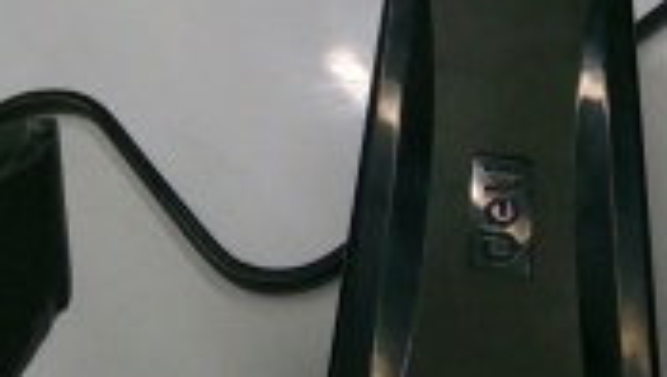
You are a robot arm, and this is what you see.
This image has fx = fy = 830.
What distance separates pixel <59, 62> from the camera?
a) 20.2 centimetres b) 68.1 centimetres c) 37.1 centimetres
a) 20.2 centimetres
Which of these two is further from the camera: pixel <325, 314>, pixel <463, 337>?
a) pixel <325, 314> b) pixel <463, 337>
a) pixel <325, 314>
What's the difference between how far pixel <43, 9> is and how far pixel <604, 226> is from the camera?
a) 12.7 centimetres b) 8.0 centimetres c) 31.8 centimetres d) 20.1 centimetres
b) 8.0 centimetres
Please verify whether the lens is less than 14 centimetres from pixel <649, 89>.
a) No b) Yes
a) No
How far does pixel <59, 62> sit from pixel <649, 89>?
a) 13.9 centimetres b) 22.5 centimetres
a) 13.9 centimetres
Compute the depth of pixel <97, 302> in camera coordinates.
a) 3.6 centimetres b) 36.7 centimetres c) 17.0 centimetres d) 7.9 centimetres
c) 17.0 centimetres
